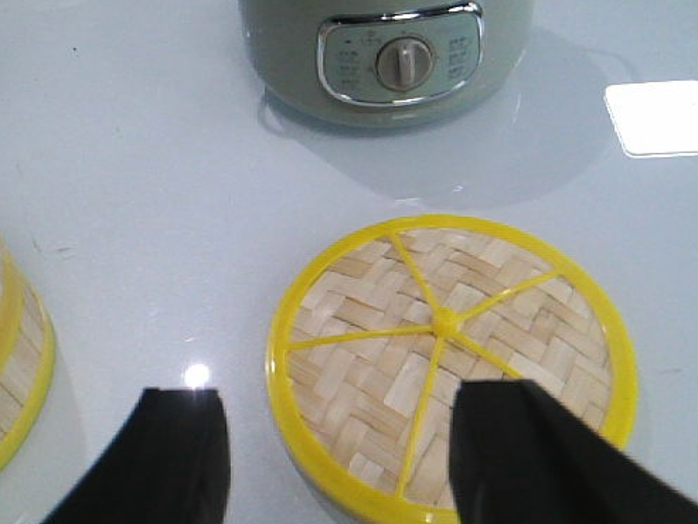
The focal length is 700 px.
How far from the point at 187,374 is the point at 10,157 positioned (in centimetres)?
28.2

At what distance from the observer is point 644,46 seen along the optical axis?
0.638 meters

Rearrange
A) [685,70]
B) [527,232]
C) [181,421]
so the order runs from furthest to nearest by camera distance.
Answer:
[685,70] → [527,232] → [181,421]

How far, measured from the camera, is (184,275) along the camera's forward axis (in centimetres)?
50.2

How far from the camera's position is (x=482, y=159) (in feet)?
1.838

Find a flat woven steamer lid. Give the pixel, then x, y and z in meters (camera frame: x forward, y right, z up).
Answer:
[453,368], at (0.403, 0.060, -0.061)

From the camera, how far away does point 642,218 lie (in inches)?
20.23

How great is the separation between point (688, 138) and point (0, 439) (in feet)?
1.758

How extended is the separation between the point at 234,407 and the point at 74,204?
0.761ft

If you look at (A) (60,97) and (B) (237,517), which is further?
(A) (60,97)

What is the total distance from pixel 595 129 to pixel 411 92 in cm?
16.4

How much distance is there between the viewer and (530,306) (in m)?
0.434

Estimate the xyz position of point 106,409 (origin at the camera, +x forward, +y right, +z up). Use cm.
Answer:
(43.8, -15.3, -9.3)

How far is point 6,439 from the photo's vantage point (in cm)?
41.2

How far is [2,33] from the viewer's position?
709 mm

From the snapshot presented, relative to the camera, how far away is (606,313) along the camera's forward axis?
0.442m

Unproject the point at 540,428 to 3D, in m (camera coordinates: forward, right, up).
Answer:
(0.099, 0.026, -0.023)

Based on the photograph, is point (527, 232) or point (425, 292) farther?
point (527, 232)
